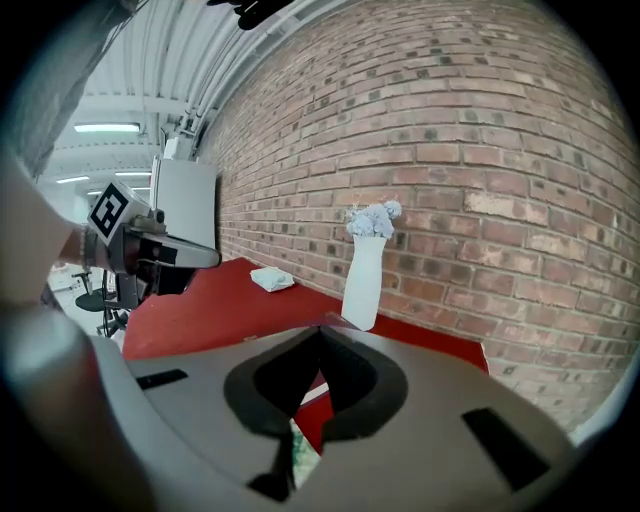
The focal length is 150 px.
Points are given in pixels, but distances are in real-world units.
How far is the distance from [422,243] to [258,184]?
0.826m

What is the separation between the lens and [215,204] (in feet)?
4.398

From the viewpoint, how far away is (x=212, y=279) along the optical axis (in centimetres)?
59.3

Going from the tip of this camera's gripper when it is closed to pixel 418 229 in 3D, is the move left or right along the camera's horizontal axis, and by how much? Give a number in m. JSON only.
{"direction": "right", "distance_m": 0.260}

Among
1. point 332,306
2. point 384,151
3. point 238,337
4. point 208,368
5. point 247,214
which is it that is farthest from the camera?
point 247,214

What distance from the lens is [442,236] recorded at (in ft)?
0.999

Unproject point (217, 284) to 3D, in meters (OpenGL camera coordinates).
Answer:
(-0.419, -0.127, -0.549)

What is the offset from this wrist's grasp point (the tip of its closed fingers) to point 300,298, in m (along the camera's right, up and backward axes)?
(-0.057, -0.103, -0.405)

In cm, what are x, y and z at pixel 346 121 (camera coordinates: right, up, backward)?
(9.3, 44.9, -40.9)

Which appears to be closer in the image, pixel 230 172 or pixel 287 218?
pixel 287 218

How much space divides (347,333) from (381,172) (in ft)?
1.409

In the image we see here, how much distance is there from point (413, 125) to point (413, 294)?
0.463m

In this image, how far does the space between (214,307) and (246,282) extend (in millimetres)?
210

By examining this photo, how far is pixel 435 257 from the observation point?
32.1 centimetres

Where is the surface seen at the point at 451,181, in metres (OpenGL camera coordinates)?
(0.317, 0.173, -0.270)

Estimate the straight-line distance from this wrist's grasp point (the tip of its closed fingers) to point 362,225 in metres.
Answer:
0.237

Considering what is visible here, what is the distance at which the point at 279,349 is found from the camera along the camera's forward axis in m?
0.072

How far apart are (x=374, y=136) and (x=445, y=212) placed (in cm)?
29.5

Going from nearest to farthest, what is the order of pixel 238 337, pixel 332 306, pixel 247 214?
1. pixel 238 337
2. pixel 332 306
3. pixel 247 214

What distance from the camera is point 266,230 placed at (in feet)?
2.490

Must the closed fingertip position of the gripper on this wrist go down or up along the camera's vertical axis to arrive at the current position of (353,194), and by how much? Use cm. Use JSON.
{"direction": "up", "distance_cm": 23.7}

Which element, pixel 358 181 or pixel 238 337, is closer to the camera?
pixel 238 337

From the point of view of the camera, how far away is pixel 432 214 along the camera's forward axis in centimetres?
31.3

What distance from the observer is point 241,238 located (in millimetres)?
974

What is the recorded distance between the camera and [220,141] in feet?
4.020

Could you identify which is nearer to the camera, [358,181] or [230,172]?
[358,181]

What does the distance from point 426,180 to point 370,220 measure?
20.0 cm
